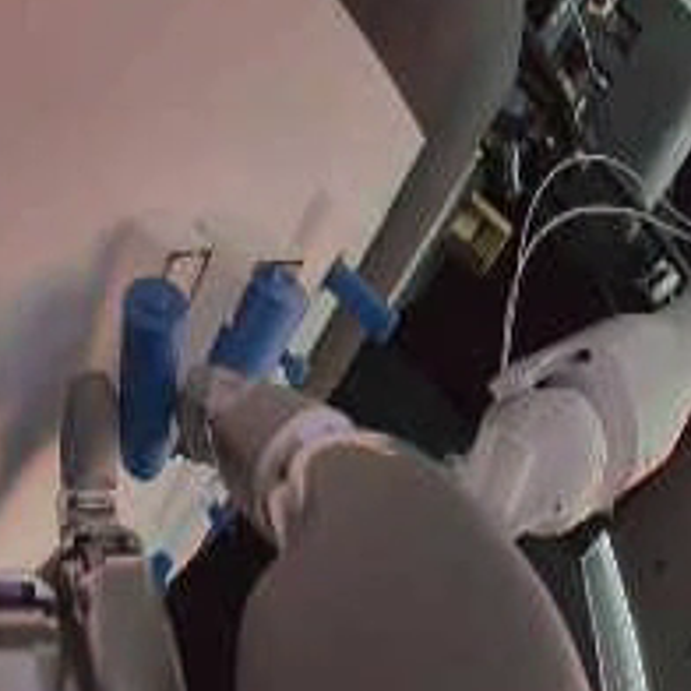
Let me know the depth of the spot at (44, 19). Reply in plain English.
Looks like 0.061 m.
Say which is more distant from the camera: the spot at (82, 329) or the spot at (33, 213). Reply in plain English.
That's the spot at (82, 329).
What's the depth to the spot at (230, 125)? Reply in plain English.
0.124 m, roughly.
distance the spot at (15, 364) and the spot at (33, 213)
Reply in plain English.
I'd say 0.030 m.
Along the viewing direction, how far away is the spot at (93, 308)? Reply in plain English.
Close to 0.106 m.
